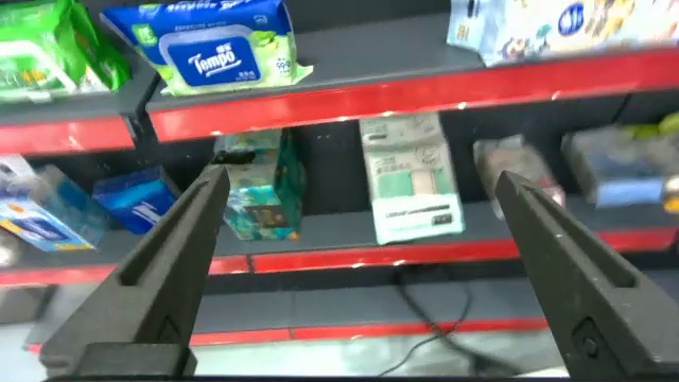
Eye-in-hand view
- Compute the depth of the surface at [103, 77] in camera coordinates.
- Approx. 450 mm
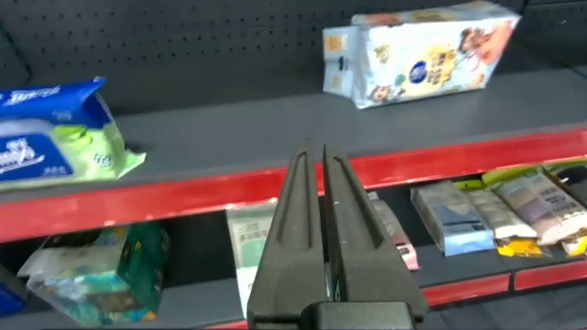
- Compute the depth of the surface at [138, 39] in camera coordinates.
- Approx. 520 mm
